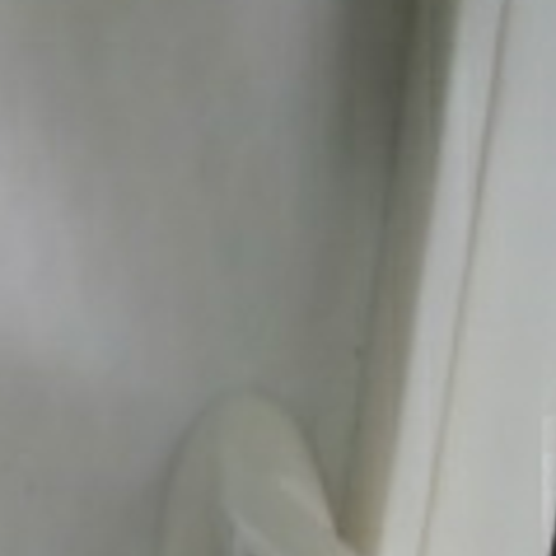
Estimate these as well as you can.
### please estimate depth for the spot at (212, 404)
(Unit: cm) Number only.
14.8

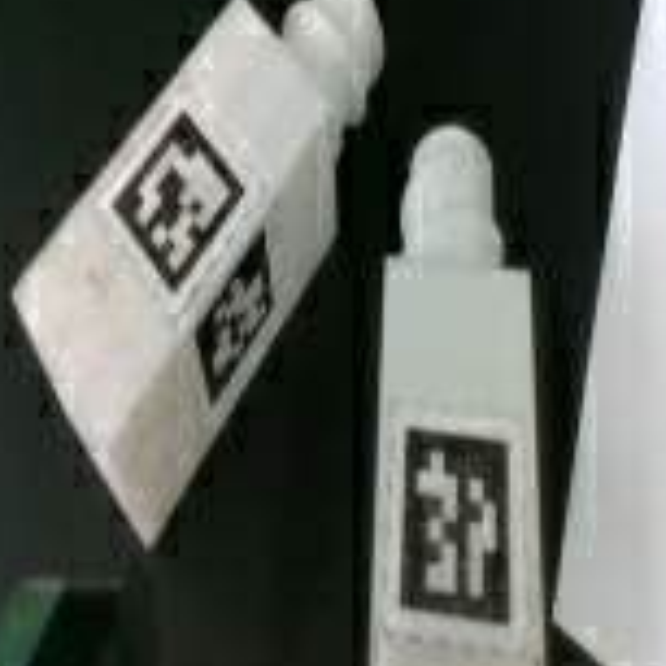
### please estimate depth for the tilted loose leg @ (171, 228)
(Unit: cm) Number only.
14.7

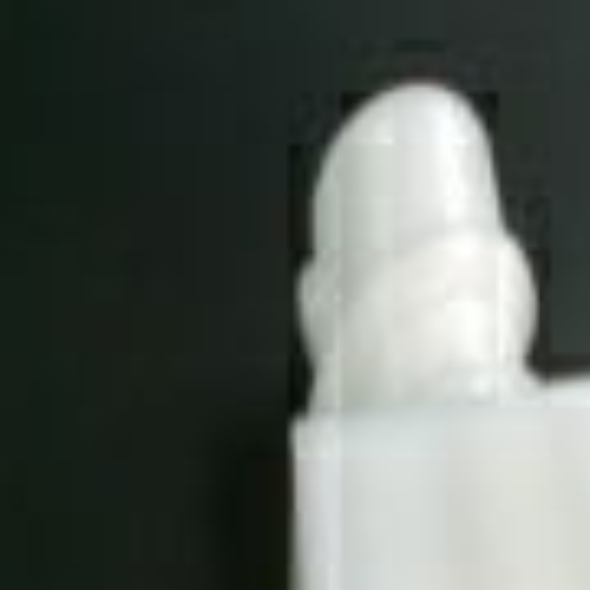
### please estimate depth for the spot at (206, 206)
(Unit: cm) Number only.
13.5

